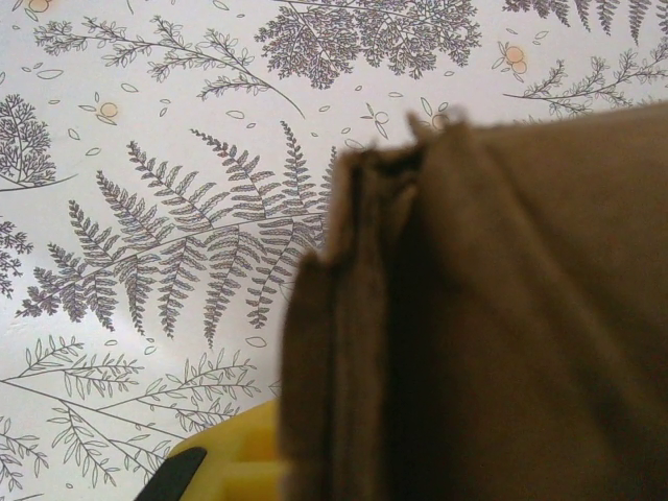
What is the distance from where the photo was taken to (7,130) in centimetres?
18.4

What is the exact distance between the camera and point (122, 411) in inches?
6.85

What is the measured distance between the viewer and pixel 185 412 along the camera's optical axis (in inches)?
6.98

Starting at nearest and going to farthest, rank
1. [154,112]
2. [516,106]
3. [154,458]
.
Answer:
[154,458] < [154,112] < [516,106]

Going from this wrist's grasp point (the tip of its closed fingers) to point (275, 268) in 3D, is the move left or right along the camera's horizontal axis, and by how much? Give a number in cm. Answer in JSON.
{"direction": "left", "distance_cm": 3.1}

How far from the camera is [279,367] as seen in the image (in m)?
0.182

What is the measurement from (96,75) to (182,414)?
164 millimetres

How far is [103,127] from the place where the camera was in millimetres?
190

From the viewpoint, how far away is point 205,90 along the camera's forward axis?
198 millimetres

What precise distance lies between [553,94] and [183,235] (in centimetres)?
21.0

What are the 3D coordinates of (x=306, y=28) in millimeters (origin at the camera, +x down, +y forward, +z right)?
(-115, 210, -16)

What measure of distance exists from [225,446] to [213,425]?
12.7 cm

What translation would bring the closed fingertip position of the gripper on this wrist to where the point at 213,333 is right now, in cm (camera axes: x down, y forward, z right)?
(0.3, 9.0, -5.8)

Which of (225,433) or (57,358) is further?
(57,358)

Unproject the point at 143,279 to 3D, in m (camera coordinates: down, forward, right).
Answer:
(0.013, 0.183, -0.088)

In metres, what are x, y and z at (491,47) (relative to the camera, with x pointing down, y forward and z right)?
(-0.112, 0.222, 0.085)

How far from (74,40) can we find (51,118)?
41mm

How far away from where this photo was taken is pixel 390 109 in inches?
8.24

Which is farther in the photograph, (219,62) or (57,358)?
(219,62)

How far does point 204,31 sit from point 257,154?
7.0 centimetres

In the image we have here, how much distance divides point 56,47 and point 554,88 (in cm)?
25.7

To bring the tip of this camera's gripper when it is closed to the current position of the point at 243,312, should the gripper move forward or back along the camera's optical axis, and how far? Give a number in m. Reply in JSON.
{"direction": "forward", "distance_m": 0.093}

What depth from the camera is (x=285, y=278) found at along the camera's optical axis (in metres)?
0.191

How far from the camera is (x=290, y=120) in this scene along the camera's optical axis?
202 mm

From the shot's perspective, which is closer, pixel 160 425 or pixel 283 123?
pixel 160 425

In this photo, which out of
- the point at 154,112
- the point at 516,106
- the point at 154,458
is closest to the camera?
the point at 154,458

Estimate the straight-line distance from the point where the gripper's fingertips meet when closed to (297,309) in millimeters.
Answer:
95
